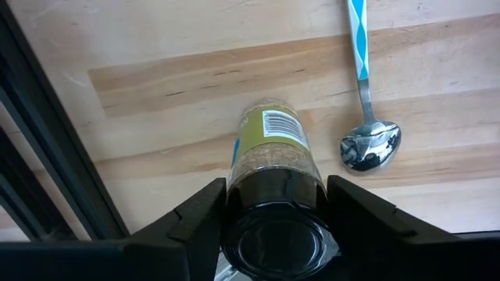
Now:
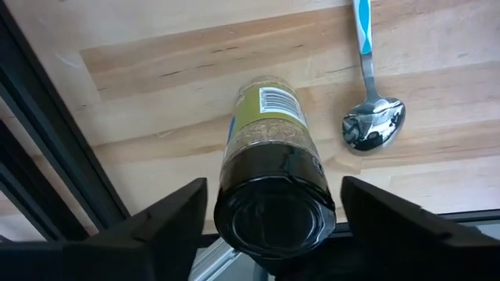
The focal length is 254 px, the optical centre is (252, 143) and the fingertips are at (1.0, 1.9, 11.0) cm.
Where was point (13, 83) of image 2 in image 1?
[22, 101]
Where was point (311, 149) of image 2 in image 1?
[313, 172]
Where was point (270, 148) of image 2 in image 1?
[274, 173]
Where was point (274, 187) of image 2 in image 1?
[278, 212]
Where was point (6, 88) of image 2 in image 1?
[14, 105]
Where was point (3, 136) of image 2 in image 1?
[6, 150]
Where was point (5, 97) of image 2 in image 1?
[13, 113]
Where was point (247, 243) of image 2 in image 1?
[252, 266]
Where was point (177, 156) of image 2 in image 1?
[178, 173]
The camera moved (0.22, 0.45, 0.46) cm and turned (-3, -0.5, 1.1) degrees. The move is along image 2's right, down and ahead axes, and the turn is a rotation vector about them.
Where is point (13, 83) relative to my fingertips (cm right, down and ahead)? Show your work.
Same point in image 1: (22, 101)
Lens distortion: small
With the camera's turn undone = (22, 101) rotated by (3, 0.5, -1.1) degrees = (23, 92)
Shift in x = 23 − 13 = 10 px
Pixels from centre = 23 − 252 = -229 px
Depth = (focal length × move right − pixels from centre × move ahead) / shift = (254 × 0.22 − (-229) × 0.46) / 10 = (55.88 − (-105.34)) / 10 = 161.22 / 10 = 16.1 cm
Right of the camera ≈ -15.3 cm
Down from the camera ≈ -3.8 cm
Offset = (right, down, depth) − fingertips = (-15.3, -3.8, 16.1) − (1.0, 1.9, 11.0) = (-16.3, -5.7, 5.1) cm
Would the fingertips close on that exact spot? no
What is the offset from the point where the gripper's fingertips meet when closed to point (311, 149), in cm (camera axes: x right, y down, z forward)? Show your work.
Same point in image 1: (313, 172)
Lens distortion: small
With the camera's turn undone = (313, 172) rotated by (3, 0.5, -1.1) degrees = (315, 157)
Shift in y = 157 − 149 = 8 px, too small to triangulate
Depth by eye ≈ 10.2 cm
Right of the camera = (x − centre x) × depth / focal length = (311 − 252) × 10.2 / 254 = 2.4 cm
Down from the camera = (y − centre y) × depth / focal length = (149 − 143) × 10.2 / 254 = 0.2 cm
Offset = (right, down, depth) − fingertips = (2.4, 0.2, 10.2) − (1.0, 1.9, 11.0) = (1.4, -1.7, -0.8) cm
Would the fingertips close on that exact spot? no
